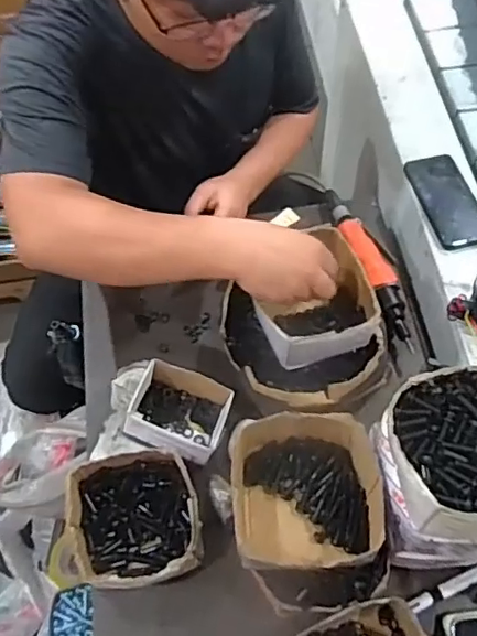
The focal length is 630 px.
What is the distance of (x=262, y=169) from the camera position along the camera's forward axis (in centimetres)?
102.1

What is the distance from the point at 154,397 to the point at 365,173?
668 millimetres

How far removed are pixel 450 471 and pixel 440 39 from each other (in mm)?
878

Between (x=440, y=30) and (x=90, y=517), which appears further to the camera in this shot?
(x=440, y=30)

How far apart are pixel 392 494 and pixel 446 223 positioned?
43.0cm

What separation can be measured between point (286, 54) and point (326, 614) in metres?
0.810

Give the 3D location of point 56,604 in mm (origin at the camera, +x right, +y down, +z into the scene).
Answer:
(-286, 450, 1010)

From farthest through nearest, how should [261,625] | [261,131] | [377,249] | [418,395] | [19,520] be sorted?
1. [19,520]
2. [261,131]
3. [377,249]
4. [261,625]
5. [418,395]

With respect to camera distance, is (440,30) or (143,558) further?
(440,30)

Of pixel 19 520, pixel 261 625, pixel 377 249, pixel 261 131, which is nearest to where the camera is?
pixel 261 625

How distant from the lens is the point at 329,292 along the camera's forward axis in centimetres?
76.1

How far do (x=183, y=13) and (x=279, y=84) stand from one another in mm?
368

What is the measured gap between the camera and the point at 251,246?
2.395 feet

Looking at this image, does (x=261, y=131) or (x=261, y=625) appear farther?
(x=261, y=131)

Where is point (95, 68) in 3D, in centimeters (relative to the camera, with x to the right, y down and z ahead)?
(-19.6, -34.0, 85.4)

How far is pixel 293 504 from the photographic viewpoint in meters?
0.707

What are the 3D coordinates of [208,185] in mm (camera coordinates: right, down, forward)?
(-45, -199, 948)

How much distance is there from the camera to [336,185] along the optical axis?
1409mm

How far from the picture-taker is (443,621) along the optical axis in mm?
725

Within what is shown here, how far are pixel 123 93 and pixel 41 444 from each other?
557mm

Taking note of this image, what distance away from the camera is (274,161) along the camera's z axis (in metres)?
1.045

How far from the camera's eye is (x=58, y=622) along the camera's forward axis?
999mm

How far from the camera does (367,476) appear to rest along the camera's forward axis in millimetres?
703
